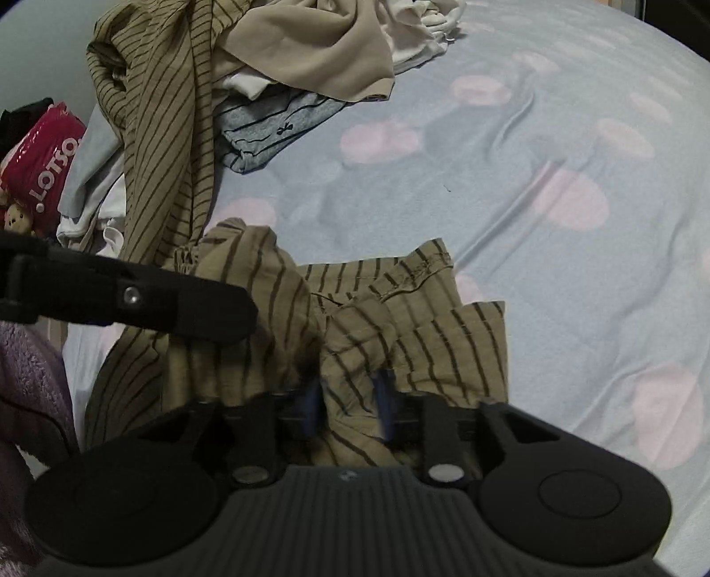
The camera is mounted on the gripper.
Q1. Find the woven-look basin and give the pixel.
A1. I don't see a woven-look basin.

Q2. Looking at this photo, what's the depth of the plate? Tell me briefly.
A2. I'd need a view that shows the plate, and this one doesn't.

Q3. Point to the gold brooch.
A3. This image doesn't seem to have a gold brooch in it.

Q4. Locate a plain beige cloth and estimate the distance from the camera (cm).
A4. (320, 58), 27.6 cm

